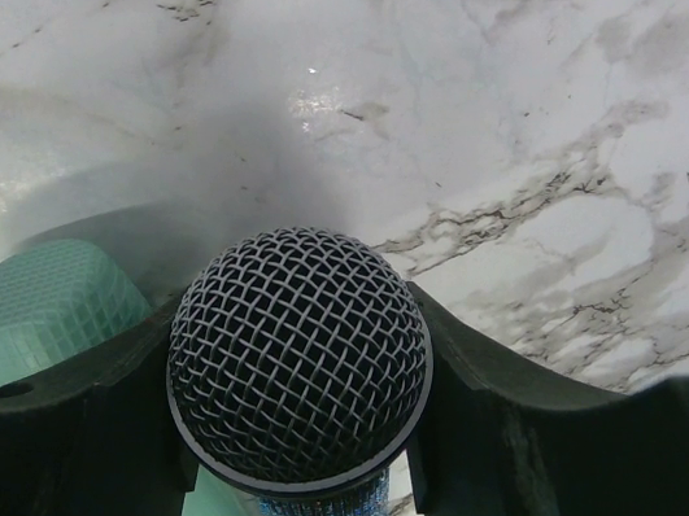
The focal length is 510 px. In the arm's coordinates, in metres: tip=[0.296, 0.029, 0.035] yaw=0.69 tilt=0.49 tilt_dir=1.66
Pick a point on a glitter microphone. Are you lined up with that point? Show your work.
Glitter microphone: at (300, 370)
Where the gripper would land: (304, 294)
Offset right in the picture ~ -0.014 m
Offset up in the picture ~ 0.018 m, after correcting for the viewing angle (in raw pixels, the point is below the landing spot)
Picture right, in the arm's axes = (cos(yaw), sin(yaw)) = (cos(0.69), sin(0.69)) = (0.771, 0.637)
Picture up, in the arm's axes = (-sin(yaw), cos(yaw)) = (-0.637, 0.771)
Move = offset right * picture right + offset up * picture up = -0.014 * (0.771, 0.637) + 0.018 * (-0.637, 0.771) = (-0.022, 0.005) m
New position = tip + move = (0.296, 0.029) + (-0.022, 0.005) = (0.274, 0.034) m
Length of the move = sqrt((-0.022)**2 + 0.005**2) = 0.023 m
Lined up (within 0.02 m)? 0.023 >= 0.02, so no
